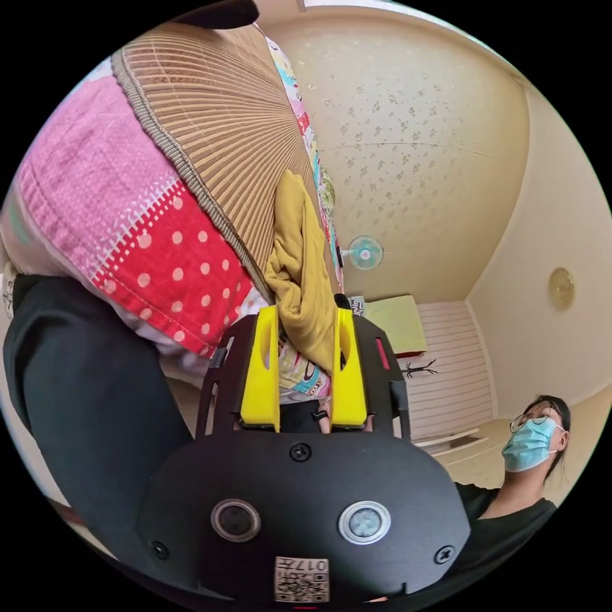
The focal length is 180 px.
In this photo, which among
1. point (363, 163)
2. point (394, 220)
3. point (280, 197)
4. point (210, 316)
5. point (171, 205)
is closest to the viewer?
point (171, 205)

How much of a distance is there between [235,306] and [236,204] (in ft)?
0.436

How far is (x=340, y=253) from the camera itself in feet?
7.181

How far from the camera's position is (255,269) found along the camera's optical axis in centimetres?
24.0

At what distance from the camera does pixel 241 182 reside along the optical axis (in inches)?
8.12

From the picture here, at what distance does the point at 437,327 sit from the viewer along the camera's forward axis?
3184mm

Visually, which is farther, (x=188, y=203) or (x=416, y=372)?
(x=416, y=372)

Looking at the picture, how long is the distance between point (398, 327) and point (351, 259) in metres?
1.687

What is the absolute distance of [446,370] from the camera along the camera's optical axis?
2737 millimetres

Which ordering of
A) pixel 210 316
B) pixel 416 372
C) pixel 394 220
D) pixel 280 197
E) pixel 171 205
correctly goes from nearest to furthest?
1. pixel 171 205
2. pixel 210 316
3. pixel 280 197
4. pixel 394 220
5. pixel 416 372

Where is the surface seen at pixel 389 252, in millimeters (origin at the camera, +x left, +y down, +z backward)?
(-1233, -912, -2501)

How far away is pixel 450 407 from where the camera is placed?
2.398 meters

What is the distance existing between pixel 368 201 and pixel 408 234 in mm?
791

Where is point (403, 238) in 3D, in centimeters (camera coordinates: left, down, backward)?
(-135.8, -106.6, -224.4)

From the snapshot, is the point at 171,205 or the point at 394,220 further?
the point at 394,220

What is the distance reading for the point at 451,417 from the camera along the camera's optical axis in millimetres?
2294

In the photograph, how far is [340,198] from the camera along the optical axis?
1851 mm

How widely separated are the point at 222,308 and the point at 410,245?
285.6 cm

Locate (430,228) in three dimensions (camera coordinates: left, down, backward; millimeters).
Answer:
(-1711, -1182, -2031)

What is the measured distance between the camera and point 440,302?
3405 millimetres

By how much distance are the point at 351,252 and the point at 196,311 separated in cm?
223.8

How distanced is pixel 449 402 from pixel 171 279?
3914 mm

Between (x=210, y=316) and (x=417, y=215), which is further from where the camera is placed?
(x=417, y=215)
